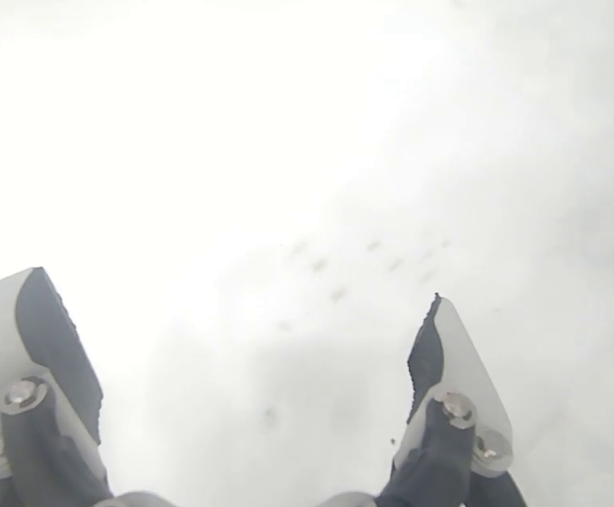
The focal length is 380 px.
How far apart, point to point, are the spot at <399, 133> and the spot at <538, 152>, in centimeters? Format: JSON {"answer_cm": 16.7}
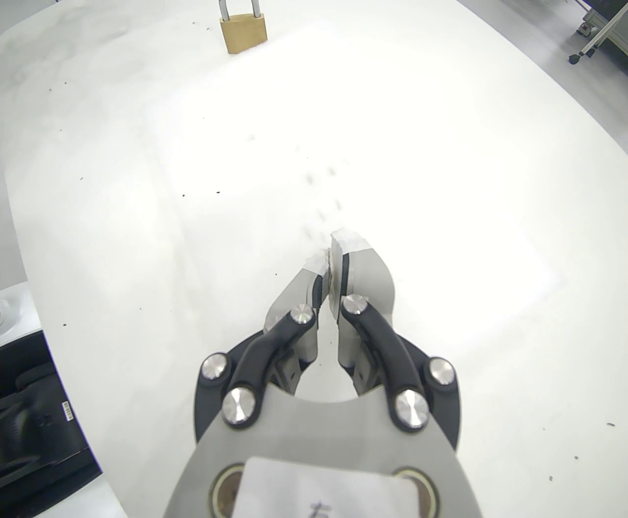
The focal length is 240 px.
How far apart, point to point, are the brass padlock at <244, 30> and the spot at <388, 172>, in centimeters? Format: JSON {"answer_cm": 21.6}
